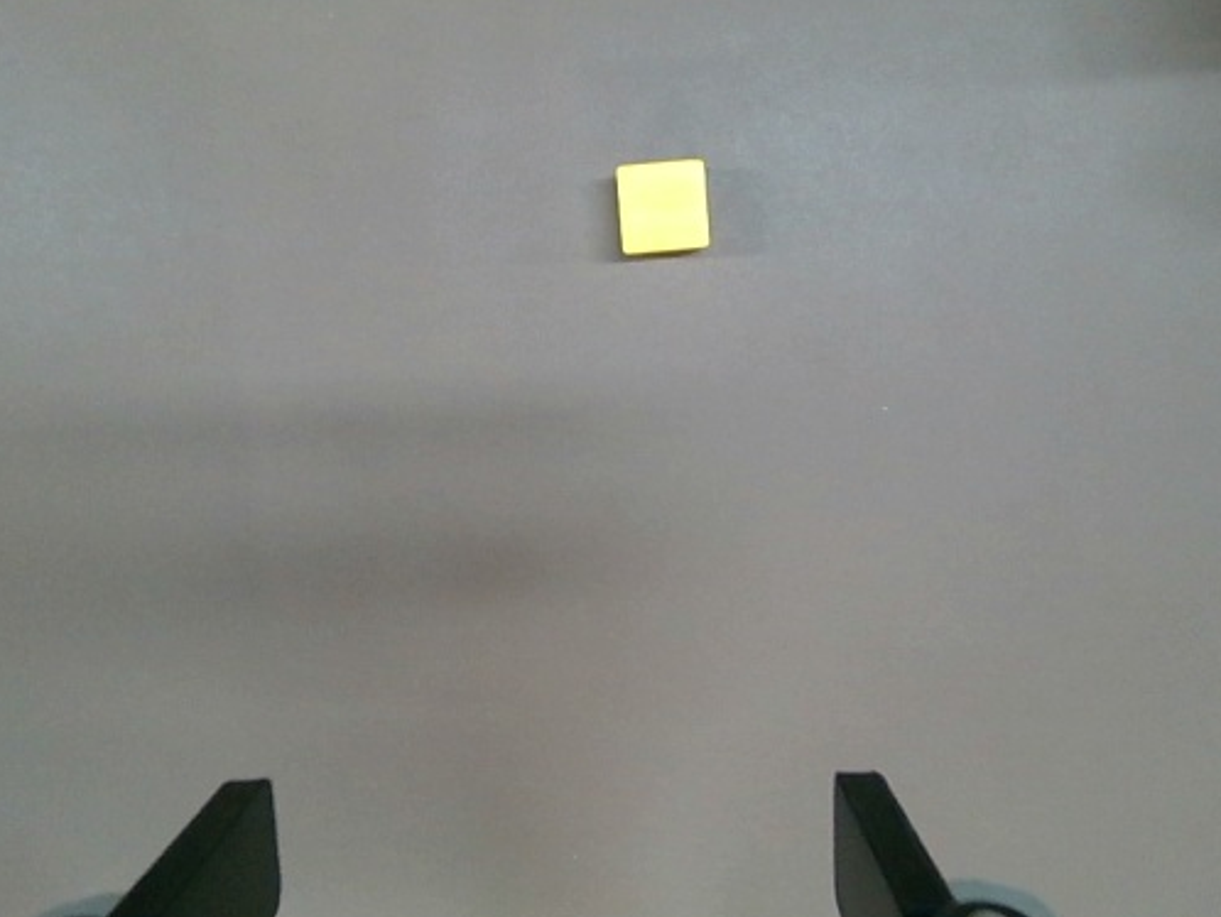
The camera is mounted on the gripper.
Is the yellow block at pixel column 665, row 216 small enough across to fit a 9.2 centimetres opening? yep
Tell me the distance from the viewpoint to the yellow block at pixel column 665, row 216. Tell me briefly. Roughly 54.4 centimetres from the viewpoint.
